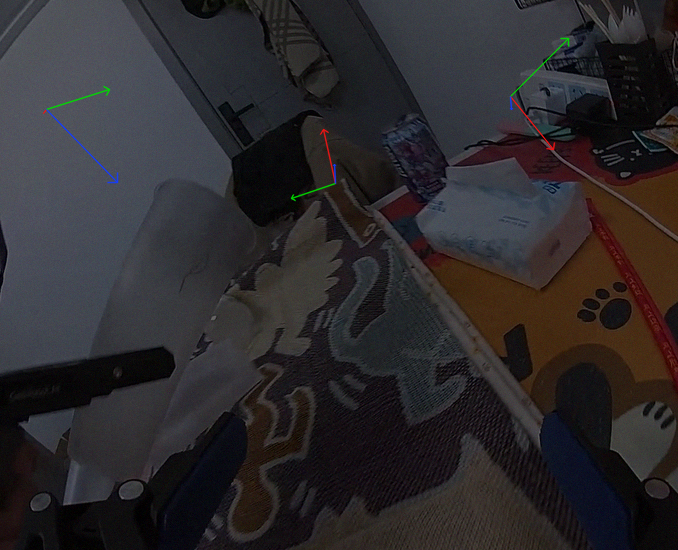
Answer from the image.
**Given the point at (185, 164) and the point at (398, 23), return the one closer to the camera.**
The point at (398, 23)

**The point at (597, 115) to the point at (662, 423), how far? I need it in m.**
About 0.426 m

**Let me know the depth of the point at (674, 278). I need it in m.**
About 0.186 m

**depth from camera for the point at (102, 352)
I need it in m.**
About 0.195 m

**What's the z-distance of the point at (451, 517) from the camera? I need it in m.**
About 0.164 m

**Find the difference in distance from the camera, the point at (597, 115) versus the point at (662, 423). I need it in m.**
About 0.248 m

